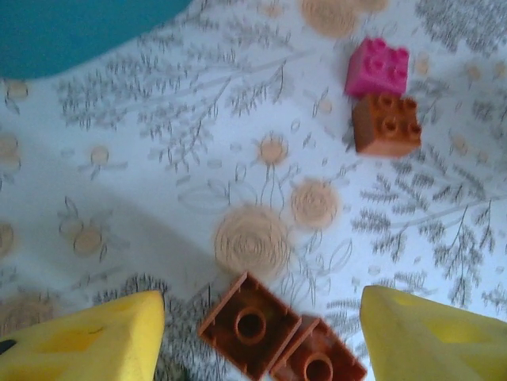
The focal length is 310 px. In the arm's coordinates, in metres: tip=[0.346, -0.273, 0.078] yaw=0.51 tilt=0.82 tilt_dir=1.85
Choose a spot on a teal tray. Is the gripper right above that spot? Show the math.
Teal tray: at (48, 36)
Where the gripper would land: (239, 303)
Gap right in the image ~ -0.093 m
Gap up in the image ~ 0.117 m
Image right, in the arm's axes = (cos(yaw), sin(yaw)) = (cos(0.51), sin(0.51)) = (0.873, 0.488)
Image up, in the arm's axes = (-sin(yaw), cos(yaw)) = (-0.488, 0.873)
Move = gap right * image right + gap up * image up = -0.093 * (0.873, 0.488) + 0.117 * (-0.488, 0.873) = (-0.138, 0.057) m
New position = tip + move = (0.346, -0.273) + (-0.138, 0.057) = (0.208, -0.216) m
Distance to move = sqrt((-0.138)**2 + 0.057**2) = 0.149 m
Lined up (within 0.02 m)? 0.149 >= 0.02, so no
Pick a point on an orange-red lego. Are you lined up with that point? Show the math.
Orange-red lego: at (388, 130)
Where the gripper would land: (239, 303)
Gap right in the image ~ 0.082 m
Gap up in the image ~ 0.088 m
Image right, in the arm's axes = (cos(yaw), sin(yaw)) = (cos(0.51), sin(0.51)) = (0.873, 0.488)
Image up, in the arm's axes = (-sin(yaw), cos(yaw)) = (-0.488, 0.873)
Move = gap right * image right + gap up * image up = 0.082 * (0.873, 0.488) + 0.088 * (-0.488, 0.873) = (0.029, 0.117) m
New position = tip + move = (0.346, -0.273) + (0.029, 0.117) = (0.375, -0.156) m
Distance to move = sqrt(0.029**2 + 0.117**2) = 0.121 m
Lined up (within 0.02 m)? 0.121 >= 0.02, so no
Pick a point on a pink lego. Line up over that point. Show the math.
Pink lego: at (377, 67)
Where the gripper would land: (239, 303)
Gap right in the image ~ 0.082 m
Gap up in the image ~ 0.132 m
Image right, in the arm's axes = (cos(yaw), sin(yaw)) = (cos(0.51), sin(0.51)) = (0.873, 0.488)
Image up, in the arm's axes = (-sin(yaw), cos(yaw)) = (-0.488, 0.873)
Move = gap right * image right + gap up * image up = 0.082 * (0.873, 0.488) + 0.132 * (-0.488, 0.873) = (0.007, 0.155) m
New position = tip + move = (0.346, -0.273) + (0.007, 0.155) = (0.353, -0.118) m
Distance to move = sqrt(0.007**2 + 0.155**2) = 0.155 m
Lined up before the move (within 0.02 m)? 0.155 >= 0.02, so no
